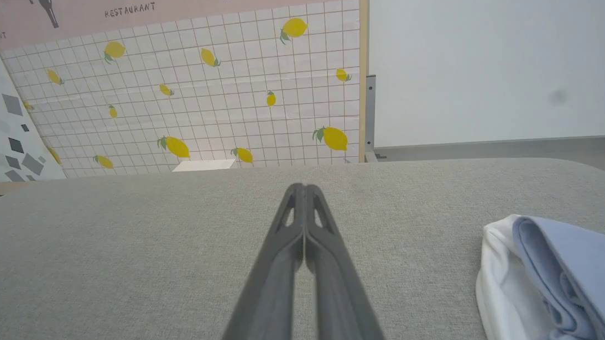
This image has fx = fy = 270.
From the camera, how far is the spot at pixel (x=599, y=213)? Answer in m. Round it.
0.29 m
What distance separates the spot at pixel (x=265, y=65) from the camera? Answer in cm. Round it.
79 cm
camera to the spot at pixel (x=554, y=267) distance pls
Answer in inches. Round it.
8 in
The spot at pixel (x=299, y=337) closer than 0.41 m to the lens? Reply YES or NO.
YES
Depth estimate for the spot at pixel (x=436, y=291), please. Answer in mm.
225 mm
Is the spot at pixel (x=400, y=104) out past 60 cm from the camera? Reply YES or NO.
YES
